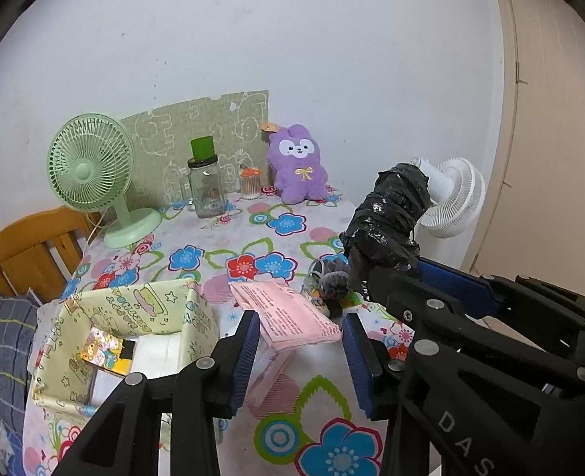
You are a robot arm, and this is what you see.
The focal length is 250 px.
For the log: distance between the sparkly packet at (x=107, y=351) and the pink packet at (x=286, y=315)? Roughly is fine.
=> 26 centimeters.
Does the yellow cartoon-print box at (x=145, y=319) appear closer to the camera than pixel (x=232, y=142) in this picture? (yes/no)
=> Yes.
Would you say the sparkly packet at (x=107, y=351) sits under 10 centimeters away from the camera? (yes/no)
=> No.
